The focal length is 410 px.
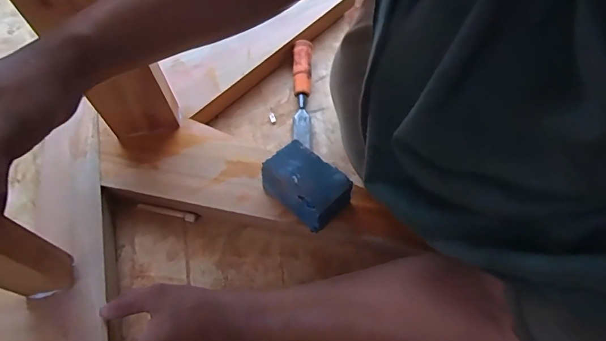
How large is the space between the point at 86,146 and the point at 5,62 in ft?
0.77

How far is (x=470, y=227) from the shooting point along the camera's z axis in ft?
0.82

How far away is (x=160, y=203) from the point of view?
48.2 cm

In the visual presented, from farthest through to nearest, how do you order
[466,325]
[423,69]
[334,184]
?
[334,184] > [466,325] > [423,69]

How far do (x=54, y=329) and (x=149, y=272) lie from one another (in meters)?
0.10

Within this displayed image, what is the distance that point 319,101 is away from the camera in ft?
1.87

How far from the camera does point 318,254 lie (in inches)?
18.22

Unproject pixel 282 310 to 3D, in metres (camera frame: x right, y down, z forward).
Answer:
(-0.019, 0.128, 0.372)

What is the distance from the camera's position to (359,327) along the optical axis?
0.35 m

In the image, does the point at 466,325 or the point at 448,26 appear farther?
the point at 466,325

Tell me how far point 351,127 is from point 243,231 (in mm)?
184

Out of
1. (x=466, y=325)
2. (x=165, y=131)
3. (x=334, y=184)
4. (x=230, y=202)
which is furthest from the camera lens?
(x=165, y=131)

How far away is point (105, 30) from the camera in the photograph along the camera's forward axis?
28.7cm

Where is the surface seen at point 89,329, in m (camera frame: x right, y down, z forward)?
(-0.206, 0.154, 0.392)

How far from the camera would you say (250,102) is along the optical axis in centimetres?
56.4

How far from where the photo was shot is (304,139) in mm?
536

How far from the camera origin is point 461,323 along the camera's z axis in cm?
30.7

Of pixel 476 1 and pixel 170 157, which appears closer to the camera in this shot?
pixel 476 1

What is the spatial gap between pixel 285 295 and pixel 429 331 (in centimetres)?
13.2

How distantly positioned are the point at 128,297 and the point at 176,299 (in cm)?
4.7

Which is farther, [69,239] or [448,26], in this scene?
[69,239]

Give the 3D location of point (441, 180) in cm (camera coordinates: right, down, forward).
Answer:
(8.5, 0.6, 25.0)

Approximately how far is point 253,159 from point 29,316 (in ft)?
0.89
